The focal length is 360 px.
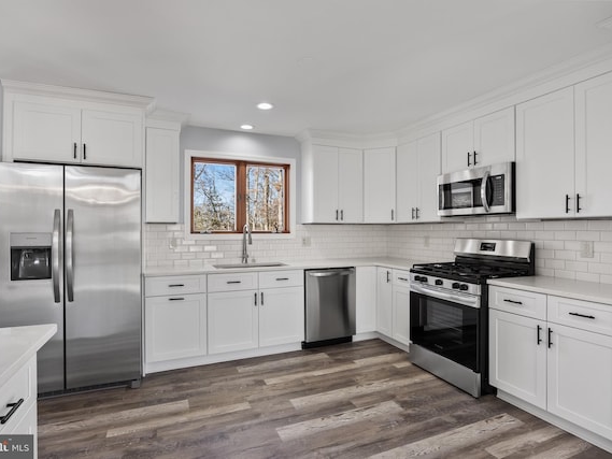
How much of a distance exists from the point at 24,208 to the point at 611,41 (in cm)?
422

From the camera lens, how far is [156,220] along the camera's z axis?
3.68 meters

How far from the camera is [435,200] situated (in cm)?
386

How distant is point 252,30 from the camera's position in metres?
2.17

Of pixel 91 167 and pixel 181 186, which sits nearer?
pixel 91 167

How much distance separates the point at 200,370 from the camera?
345 cm

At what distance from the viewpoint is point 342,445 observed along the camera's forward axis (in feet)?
7.36

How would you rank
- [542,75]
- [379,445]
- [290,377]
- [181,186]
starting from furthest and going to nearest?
[181,186], [290,377], [542,75], [379,445]

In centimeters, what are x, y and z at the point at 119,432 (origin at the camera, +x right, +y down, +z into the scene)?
(-122, 133, 238)

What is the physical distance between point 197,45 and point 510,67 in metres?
2.19

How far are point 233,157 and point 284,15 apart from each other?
2.41 meters

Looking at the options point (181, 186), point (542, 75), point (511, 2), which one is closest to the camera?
point (511, 2)

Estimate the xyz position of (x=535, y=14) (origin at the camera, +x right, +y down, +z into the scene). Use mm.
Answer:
(1253, -1177, 2006)

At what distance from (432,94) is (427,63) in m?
0.63

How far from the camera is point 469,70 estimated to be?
2706 mm

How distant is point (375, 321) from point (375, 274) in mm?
557

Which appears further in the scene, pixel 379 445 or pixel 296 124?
pixel 296 124

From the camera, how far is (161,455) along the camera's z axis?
7.03 ft

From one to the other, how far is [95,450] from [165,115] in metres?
2.87

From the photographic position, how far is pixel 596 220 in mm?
2761

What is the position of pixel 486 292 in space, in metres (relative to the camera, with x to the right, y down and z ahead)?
(1.40, 0.49, 2.84)

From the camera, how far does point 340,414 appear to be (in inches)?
103
